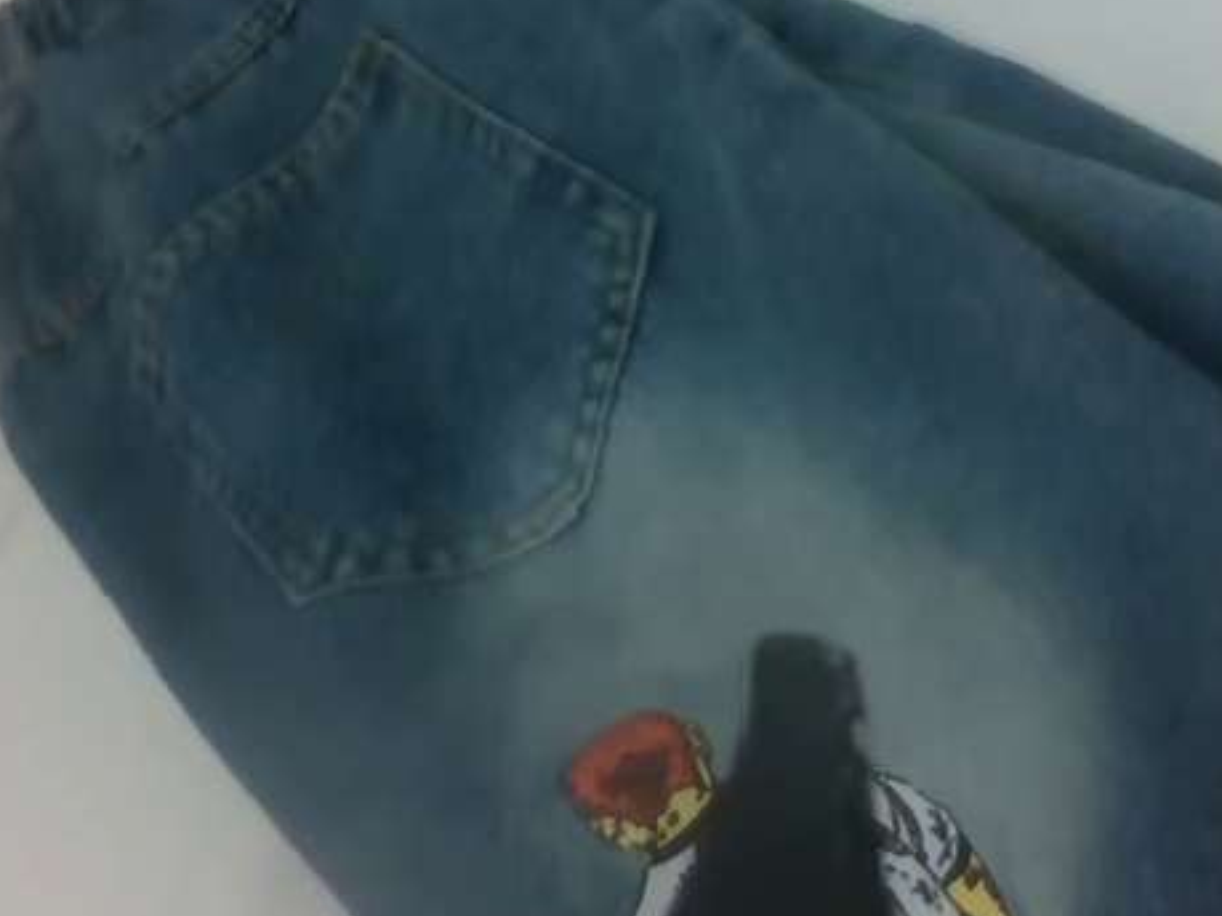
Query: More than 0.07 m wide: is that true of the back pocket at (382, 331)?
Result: yes
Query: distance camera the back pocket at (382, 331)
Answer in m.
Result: 0.340
